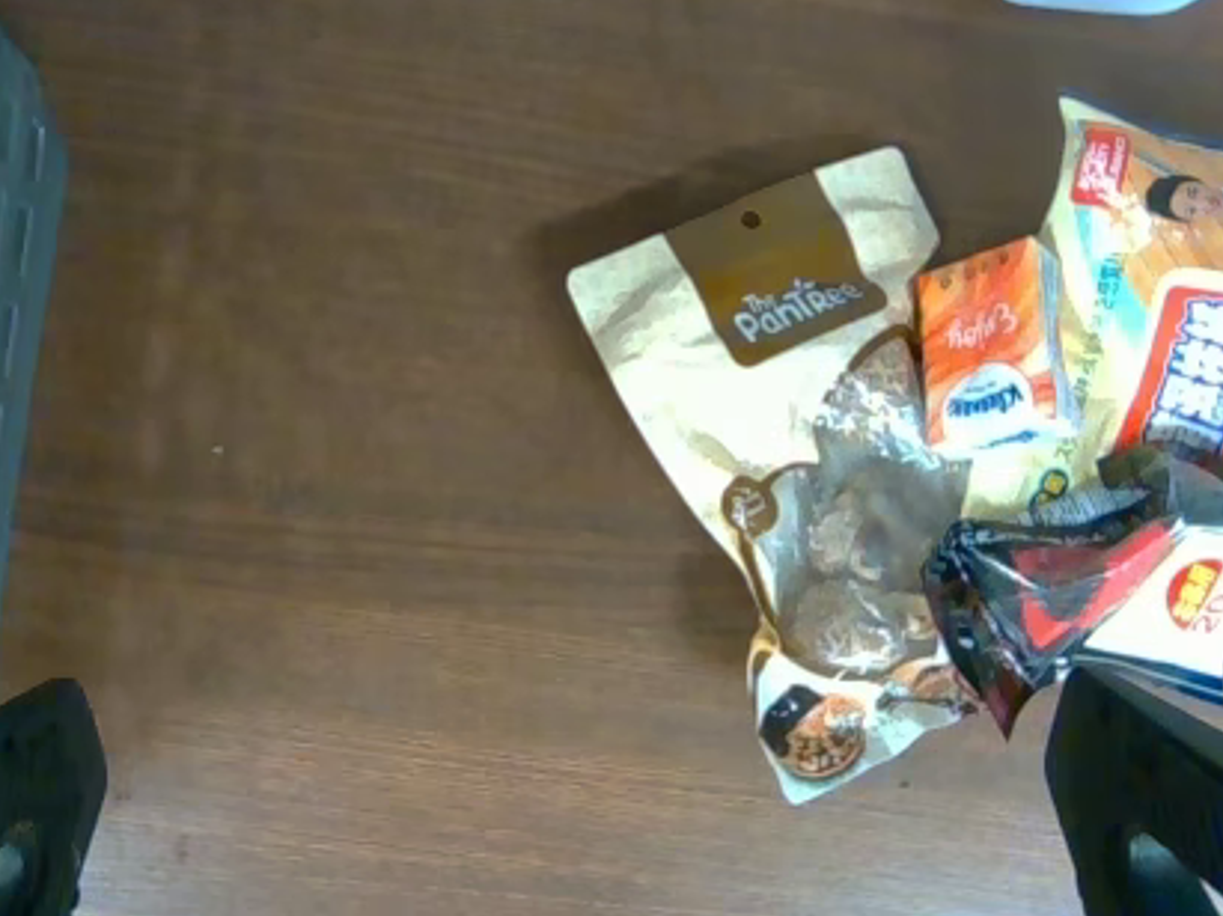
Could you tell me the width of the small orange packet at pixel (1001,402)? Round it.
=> Something like 5 cm.
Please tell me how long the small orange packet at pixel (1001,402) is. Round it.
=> 7 cm.
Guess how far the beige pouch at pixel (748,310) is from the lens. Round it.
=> Depth: 37 cm.
